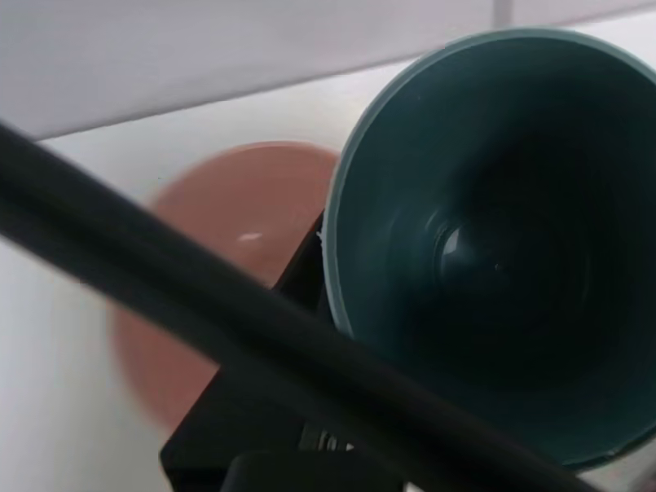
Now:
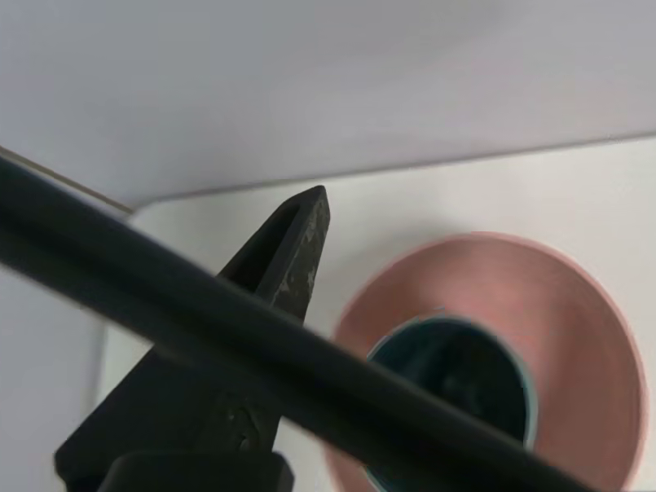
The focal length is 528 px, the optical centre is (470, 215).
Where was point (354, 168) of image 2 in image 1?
[168, 104]
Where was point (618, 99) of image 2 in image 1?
[410, 9]
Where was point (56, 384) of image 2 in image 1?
out of view
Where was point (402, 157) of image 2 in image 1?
[215, 89]
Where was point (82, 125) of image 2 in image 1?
out of view
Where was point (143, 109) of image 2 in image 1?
out of view
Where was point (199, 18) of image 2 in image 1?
out of view
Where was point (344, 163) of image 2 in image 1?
[155, 100]
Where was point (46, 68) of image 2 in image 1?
out of view
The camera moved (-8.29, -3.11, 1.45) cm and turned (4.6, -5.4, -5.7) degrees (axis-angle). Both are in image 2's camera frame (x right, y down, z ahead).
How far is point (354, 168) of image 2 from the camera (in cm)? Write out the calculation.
Same point in image 1: (168, 104)
Lens distortion: small
With the camera's turn undone = (168, 104) rotated by (-4.6, 5.4, 5.7) degrees = (244, 126)
Parallax in x = 244 - 354 = -110 px
Pixels from centre = 244 - 470 = -226 px
Depth = (focal length × move right - pixels from centre × move ahead) / parallax = (528 × (-8.29) - (-226) × 1.45) / (-110) = (-4377.12 - (-327.7)) / (-110) = -4049.42 / (-110) = 36.8 cm
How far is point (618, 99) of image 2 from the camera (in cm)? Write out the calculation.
Same point in image 1: (410, 9)
Lens distortion: small
With the camera's turn undone = (410, 9) rotated by (-4.6, 5.4, 5.7) degrees = (479, 55)
Parallax in x = 479 - 618 = -139 px
Pixels from centre = 479 - 470 = 9 px
Depth = (focal length × move right - pixels from centre × move ahead) / parallax = (528 × (-8.29) - 9 × 1.45) / (-139) = (-4377.12 - 13.05) / (-139) = -4390.17 / (-139) = 31.6 cm
